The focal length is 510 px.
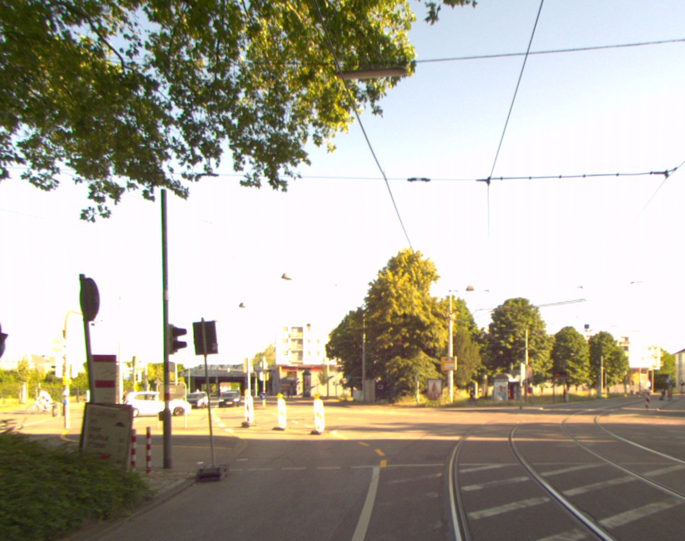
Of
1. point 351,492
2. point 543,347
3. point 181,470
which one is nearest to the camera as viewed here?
point 351,492

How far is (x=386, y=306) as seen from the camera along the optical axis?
4946 cm

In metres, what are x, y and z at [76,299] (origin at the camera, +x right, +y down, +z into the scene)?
(-3.46, 0.47, 7.57)

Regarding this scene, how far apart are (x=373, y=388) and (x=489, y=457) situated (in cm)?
4622

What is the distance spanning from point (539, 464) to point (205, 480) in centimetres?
648

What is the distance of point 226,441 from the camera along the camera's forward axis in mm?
16255

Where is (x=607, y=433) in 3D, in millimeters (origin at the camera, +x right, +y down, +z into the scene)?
(9144, 5373, 15863)

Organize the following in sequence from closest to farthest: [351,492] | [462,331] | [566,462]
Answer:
[351,492] → [566,462] → [462,331]

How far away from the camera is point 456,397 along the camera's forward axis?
146 feet

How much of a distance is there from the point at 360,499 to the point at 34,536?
3.98 metres

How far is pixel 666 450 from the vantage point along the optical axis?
36.8 feet

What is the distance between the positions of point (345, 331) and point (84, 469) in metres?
71.0

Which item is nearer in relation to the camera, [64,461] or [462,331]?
[64,461]

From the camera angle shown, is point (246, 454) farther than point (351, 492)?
Yes

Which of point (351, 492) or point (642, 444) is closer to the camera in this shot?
point (351, 492)

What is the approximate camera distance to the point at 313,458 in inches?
481

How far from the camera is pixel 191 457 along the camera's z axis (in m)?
12.9

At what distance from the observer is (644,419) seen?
2186cm

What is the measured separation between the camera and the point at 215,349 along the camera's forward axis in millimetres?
10009

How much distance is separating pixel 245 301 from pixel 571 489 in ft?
100

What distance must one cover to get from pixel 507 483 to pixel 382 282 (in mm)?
42283

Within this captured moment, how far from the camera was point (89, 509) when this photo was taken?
20.2ft

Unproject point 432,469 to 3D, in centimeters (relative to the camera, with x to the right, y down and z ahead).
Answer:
(178, 387, 952)
